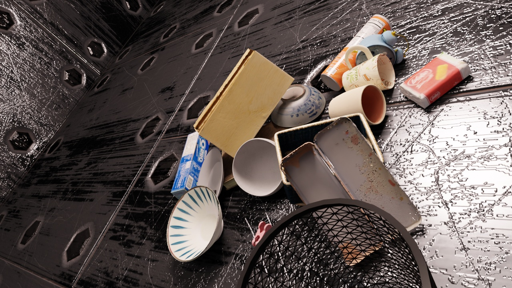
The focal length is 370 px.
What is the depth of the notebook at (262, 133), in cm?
98.0
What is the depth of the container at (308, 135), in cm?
72.6
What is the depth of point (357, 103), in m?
0.770
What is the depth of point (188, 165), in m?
1.063
